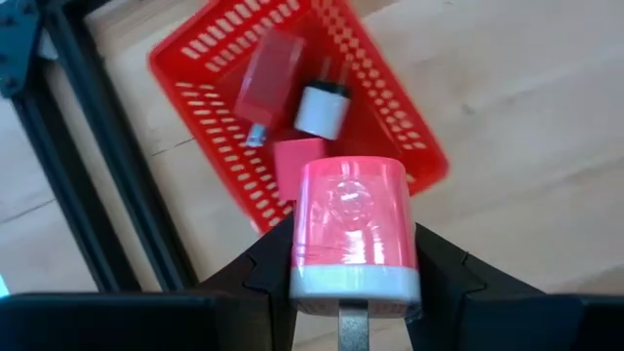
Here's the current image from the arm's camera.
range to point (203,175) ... 0.251 m.
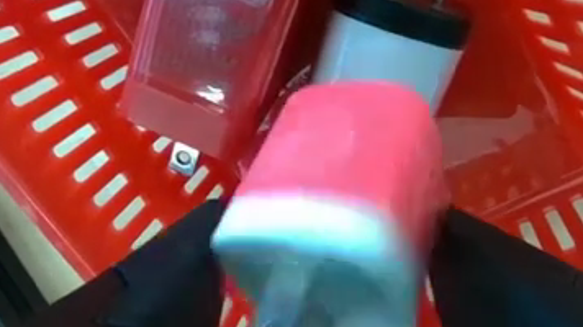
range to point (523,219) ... 0.145 m.
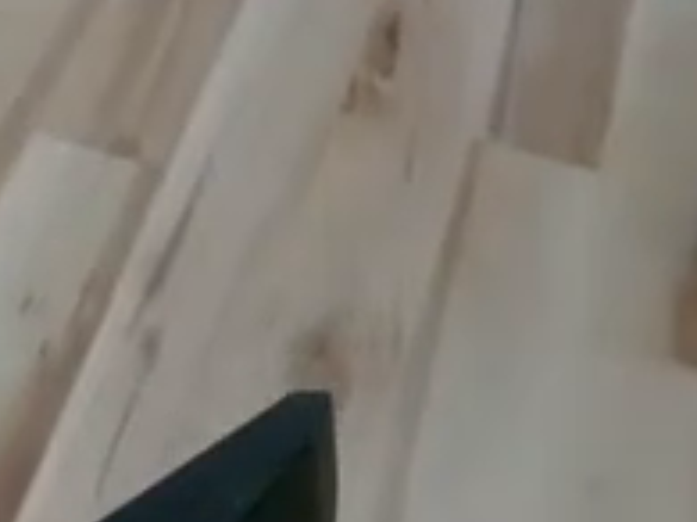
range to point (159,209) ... 0.365 m.
